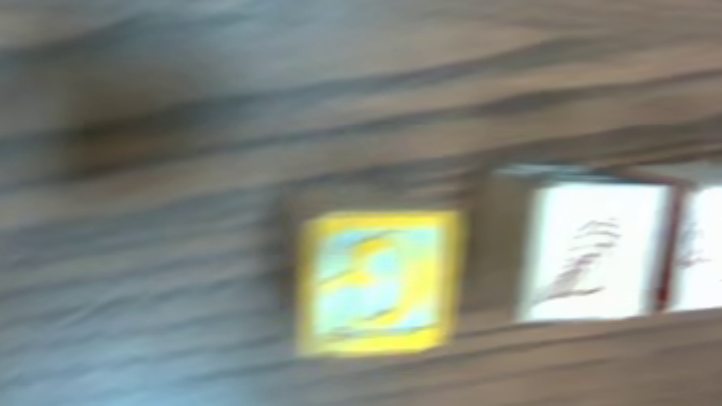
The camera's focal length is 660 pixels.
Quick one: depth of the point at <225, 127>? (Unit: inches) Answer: I'd estimate 5.9 in.
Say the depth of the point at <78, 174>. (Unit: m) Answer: 0.140 m.
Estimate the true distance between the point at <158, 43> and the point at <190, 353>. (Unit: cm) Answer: About 7.3 cm apart.
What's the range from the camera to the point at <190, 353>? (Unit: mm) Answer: The depth is 156 mm.
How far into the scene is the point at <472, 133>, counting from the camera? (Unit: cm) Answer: It's about 16.8 cm away.
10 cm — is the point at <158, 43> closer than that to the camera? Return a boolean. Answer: false
